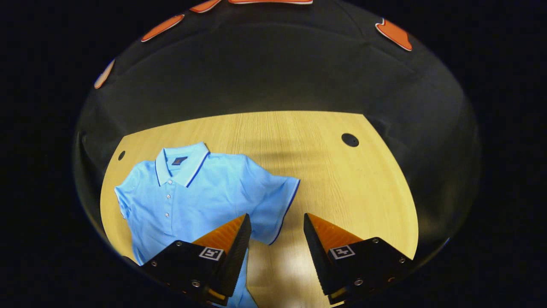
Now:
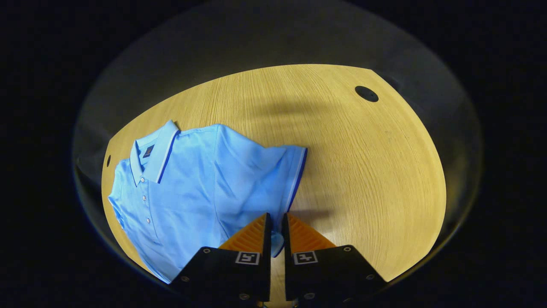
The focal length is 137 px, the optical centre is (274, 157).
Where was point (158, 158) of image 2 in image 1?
[189, 169]
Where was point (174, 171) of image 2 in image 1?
[204, 180]
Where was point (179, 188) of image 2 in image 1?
[206, 193]
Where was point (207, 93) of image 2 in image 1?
[232, 126]
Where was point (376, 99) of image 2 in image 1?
[356, 144]
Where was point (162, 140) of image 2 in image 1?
[195, 156]
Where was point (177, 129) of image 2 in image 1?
[208, 150]
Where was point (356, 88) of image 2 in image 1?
[343, 135]
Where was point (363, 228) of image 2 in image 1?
hidden
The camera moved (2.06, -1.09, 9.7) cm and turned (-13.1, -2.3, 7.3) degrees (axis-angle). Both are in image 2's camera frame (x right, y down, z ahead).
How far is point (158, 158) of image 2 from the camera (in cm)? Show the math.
In image 1: (189, 169)
Lens distortion: too large to triangulate
Depth ~ 17.1 cm
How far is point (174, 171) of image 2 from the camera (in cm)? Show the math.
In image 1: (204, 180)
Lens distortion: too large to triangulate
Depth ~ 16.6 cm
